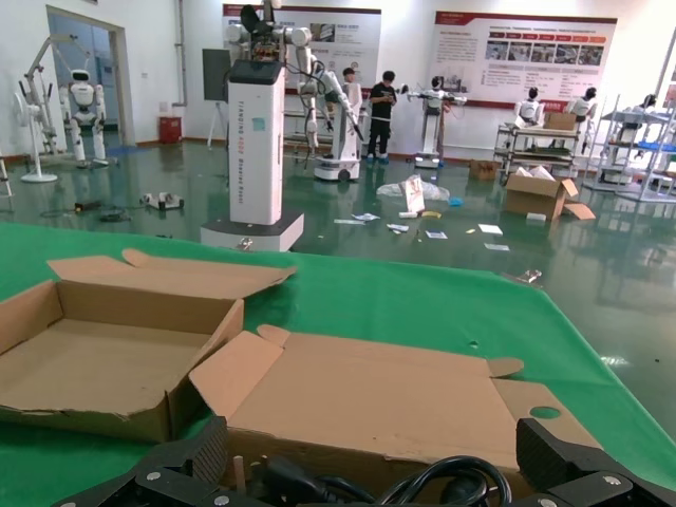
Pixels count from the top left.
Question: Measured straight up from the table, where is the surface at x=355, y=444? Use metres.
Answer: Its height is 0.048 meters.

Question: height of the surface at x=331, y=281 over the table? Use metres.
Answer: It's 0.000 meters up.

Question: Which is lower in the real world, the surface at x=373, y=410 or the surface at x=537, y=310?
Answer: It's the surface at x=537, y=310.

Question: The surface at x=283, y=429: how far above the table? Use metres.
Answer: Its height is 0.049 meters.

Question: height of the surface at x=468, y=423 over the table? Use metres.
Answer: It's 0.035 meters up.

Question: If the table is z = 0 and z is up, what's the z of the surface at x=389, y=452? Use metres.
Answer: Its height is 0.048 meters.

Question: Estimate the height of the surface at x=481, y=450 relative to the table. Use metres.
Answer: It's 0.043 meters up.

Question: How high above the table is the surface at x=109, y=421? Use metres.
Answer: It's 0.033 meters up.

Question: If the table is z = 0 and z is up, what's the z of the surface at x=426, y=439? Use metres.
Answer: Its height is 0.043 meters.

